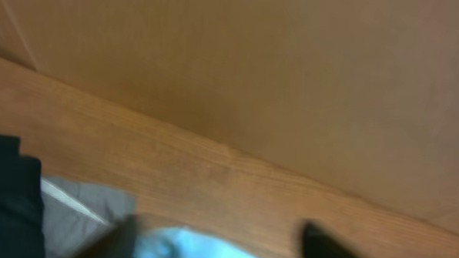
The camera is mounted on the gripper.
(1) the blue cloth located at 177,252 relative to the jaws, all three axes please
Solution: Left 6.2 centimetres, down 22.2 centimetres and forward 17.1 centimetres.
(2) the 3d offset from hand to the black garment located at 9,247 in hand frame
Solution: Left 18.3 centimetres, down 10.6 centimetres and forward 8.0 centimetres.
